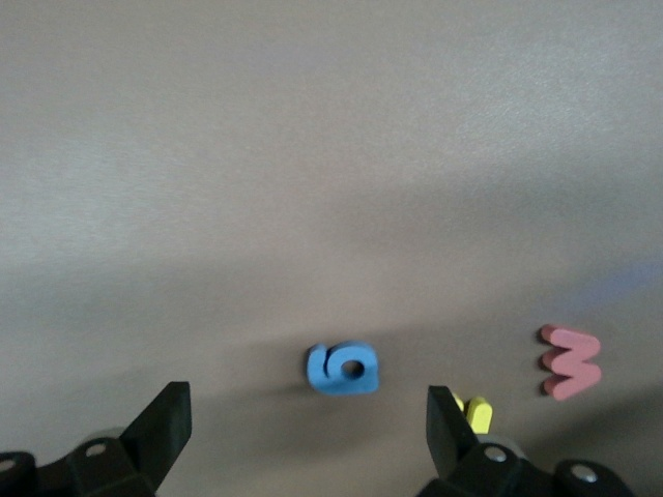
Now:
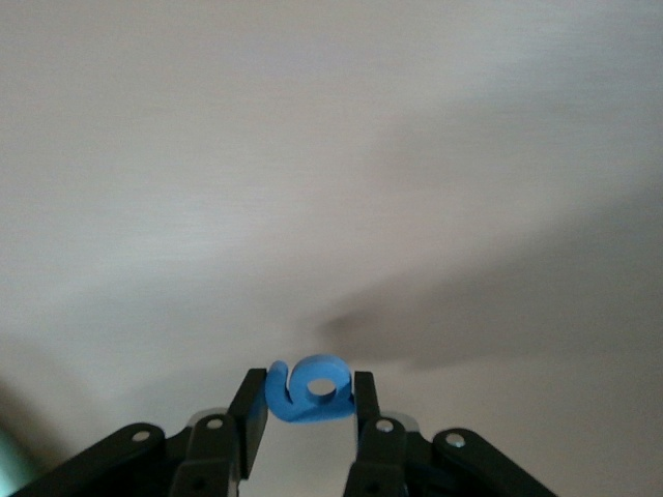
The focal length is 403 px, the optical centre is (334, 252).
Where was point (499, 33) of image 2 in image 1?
[318, 61]
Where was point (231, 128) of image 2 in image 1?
[53, 74]
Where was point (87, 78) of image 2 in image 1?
out of view
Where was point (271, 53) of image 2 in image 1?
[109, 14]
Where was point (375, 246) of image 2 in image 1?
[173, 224]
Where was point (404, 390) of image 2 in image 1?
[176, 369]
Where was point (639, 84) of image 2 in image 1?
[419, 137]
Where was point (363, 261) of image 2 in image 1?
[159, 235]
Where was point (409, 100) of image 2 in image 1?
[230, 97]
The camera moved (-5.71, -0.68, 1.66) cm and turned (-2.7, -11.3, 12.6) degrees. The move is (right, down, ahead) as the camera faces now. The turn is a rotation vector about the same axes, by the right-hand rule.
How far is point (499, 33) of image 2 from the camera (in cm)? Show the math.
Match in image 1: (318, 61)
Lens distortion: small
Without the rotation = (318, 61) rotated by (2.7, 11.3, -12.6) degrees = (353, 37)
Disparity in x = 353 − 499 = -146 px
Pixels from centre = 353 − 334 = 19 px
Depth = (focal length × move right − pixels from centre × move ahead) ÷ disparity = (403 × (-5.71) − 19 × 1.66) ÷ (-146) = (-2301.13 − 31.54) ÷ (-146) = -2332.67 ÷ (-146) = 16.0 cm
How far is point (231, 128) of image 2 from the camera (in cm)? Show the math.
Match in image 1: (53, 74)
Lens distortion: small
Without the rotation = (53, 74) rotated by (2.7, 11.3, -12.6) degrees = (125, 124)
Disparity in x = 125 − 231 = -106 px
Pixels from centre = 125 − 334 = -209 px
Depth = (focal length × move right − pixels from centre × move ahead) ÷ disparity = (403 × (-5.71) − (-209) × 1.66) ÷ (-106) = (-2301.13 − (-346.94)) ÷ (-106) = -1954.19 ÷ (-106) = 18.4 cm
